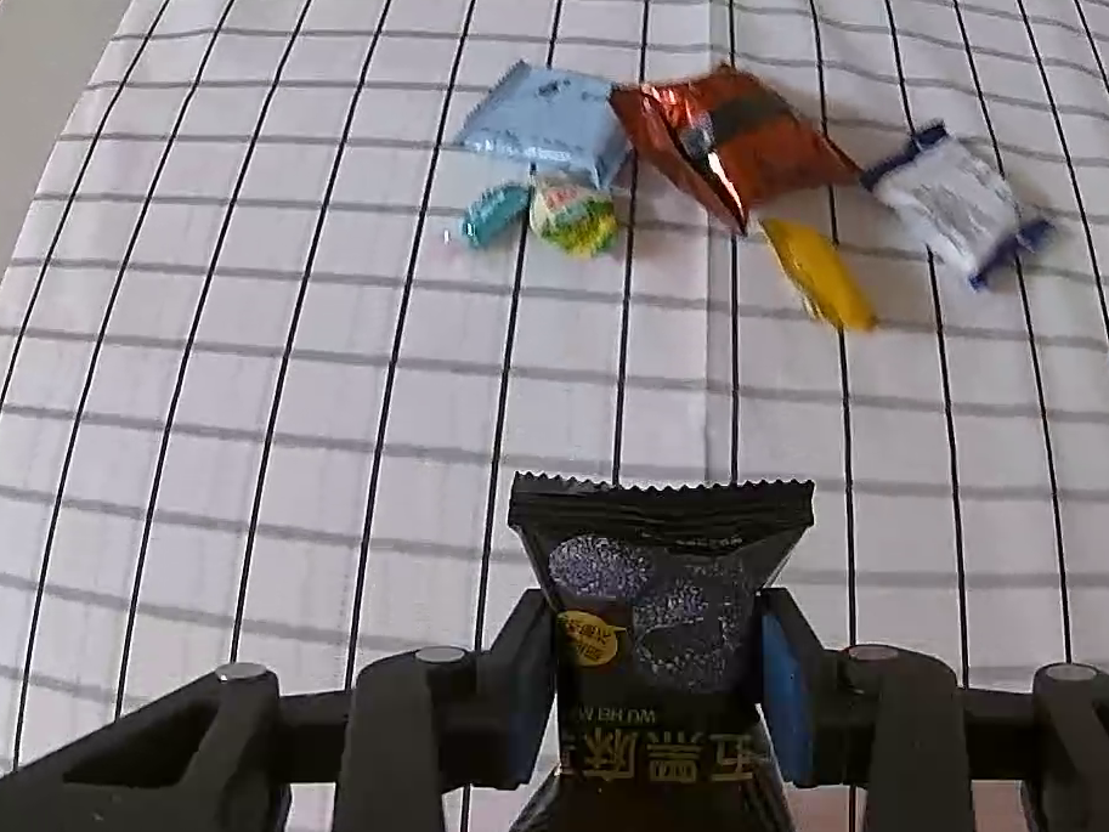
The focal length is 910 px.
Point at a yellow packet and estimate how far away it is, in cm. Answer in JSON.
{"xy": [818, 273], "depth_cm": 36.5}
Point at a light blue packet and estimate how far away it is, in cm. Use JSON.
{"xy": [544, 134], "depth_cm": 40.4}
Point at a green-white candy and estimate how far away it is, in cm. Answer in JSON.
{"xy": [575, 213], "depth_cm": 38.6}
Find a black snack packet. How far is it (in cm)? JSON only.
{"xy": [660, 595], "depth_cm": 12.3}
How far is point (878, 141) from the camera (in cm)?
44.1
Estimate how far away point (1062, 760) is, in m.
0.077
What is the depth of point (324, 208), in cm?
39.5
